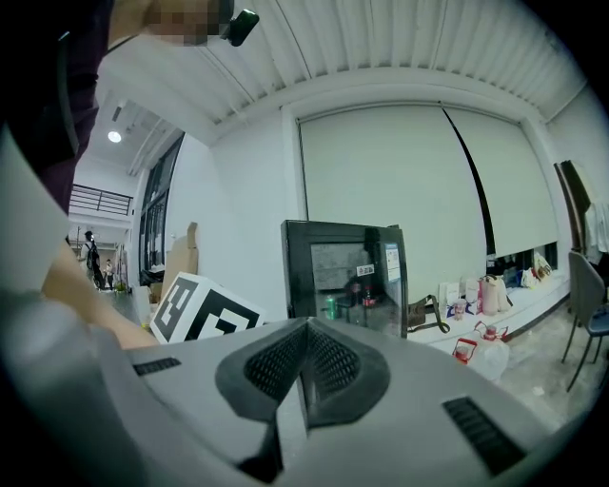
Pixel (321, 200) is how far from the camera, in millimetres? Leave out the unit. 1269
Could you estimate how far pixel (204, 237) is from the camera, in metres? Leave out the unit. 1.48
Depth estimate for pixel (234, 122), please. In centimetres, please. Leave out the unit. 143
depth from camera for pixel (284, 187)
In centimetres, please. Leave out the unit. 121
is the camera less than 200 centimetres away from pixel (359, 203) yes
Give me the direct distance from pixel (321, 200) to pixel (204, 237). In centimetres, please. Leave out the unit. 139
